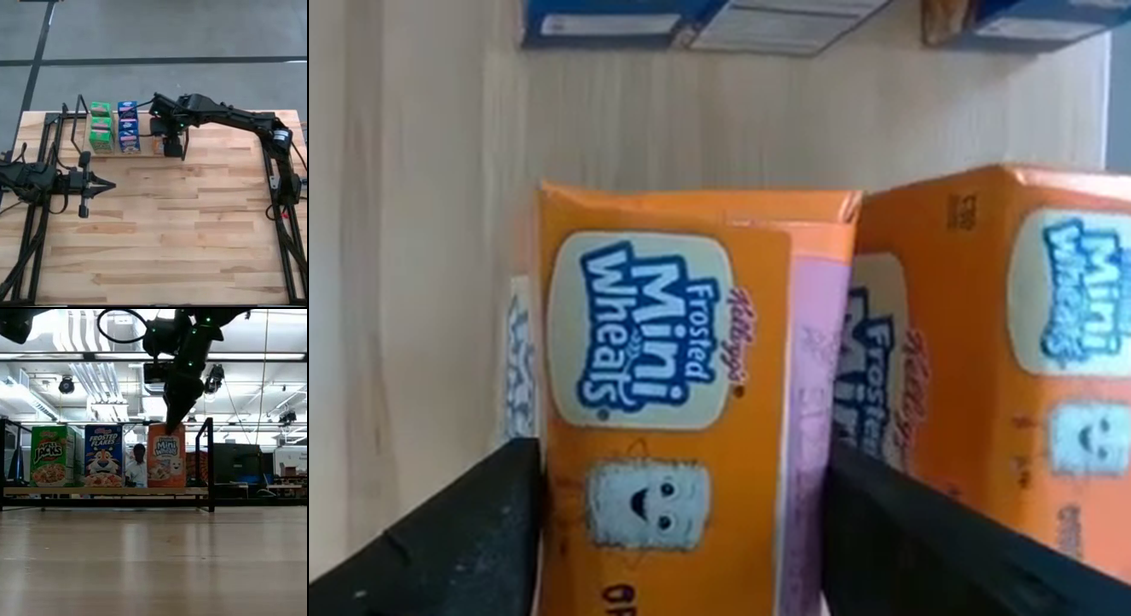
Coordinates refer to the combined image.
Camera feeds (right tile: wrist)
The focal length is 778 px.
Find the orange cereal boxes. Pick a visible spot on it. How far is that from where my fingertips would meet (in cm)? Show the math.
Where the fingertips would meet: pixel (695, 476), depth ≈ 10.9 cm
Orange cereal boxes: pixel (684, 459), depth ≈ 9.1 cm
Ahead = object depth - fingertip depth = 9.1 - 10.9 = -1.8 cm
Right of the fingertips ≈ -0.3 cm
Down from the fingertips ≈ -0.5 cm
Distance = sqrt(ahead^2 + right^2 + down^2) = sqrt((-1.8)^2 + (-0.3)^2 + (-0.5)^2) = 1.9 cm
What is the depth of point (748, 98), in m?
0.221
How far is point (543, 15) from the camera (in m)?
0.179
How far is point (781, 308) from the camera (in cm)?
9.1
